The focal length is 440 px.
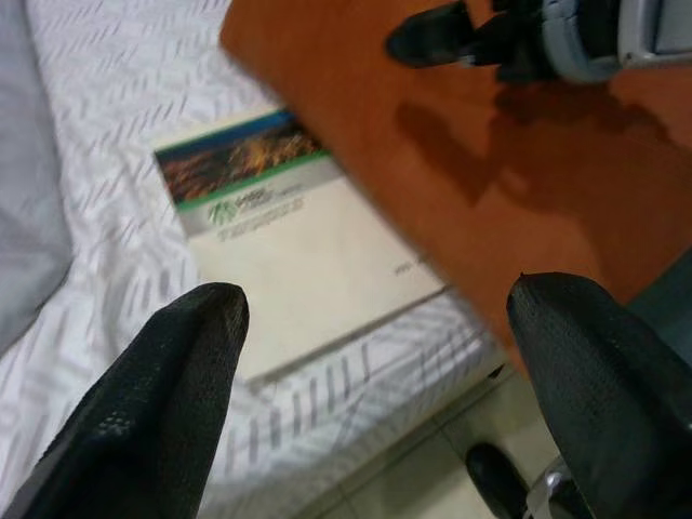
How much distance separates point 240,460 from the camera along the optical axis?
308 millimetres

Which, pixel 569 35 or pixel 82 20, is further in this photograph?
pixel 82 20

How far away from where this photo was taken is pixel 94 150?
1.503 ft

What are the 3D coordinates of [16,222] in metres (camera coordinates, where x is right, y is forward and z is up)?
(-0.303, 0.390, 0.035)

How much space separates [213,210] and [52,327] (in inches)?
6.27

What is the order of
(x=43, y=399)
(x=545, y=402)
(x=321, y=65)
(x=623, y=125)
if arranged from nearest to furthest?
(x=545, y=402)
(x=623, y=125)
(x=43, y=399)
(x=321, y=65)

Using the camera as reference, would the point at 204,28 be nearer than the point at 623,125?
No

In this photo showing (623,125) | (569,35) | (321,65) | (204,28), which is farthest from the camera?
(204,28)

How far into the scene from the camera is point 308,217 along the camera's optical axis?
15.30 inches

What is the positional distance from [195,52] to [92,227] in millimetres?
275

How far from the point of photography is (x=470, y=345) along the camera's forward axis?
0.370m

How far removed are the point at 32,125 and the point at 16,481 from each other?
1.198ft

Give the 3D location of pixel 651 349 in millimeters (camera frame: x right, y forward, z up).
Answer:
(45, 64, -13)

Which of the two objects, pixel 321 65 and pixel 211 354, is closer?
pixel 211 354

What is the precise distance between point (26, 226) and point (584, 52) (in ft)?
1.478

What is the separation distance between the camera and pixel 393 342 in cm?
34.7

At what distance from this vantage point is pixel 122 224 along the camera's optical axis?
1.304 ft

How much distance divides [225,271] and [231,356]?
0.925ft

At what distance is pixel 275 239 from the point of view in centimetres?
37.8

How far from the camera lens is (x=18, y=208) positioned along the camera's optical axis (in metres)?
0.400

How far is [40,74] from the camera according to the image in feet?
1.767

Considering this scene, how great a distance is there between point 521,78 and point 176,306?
0.764 feet

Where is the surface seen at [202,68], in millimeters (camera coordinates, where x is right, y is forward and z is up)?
(-179, 521, 233)
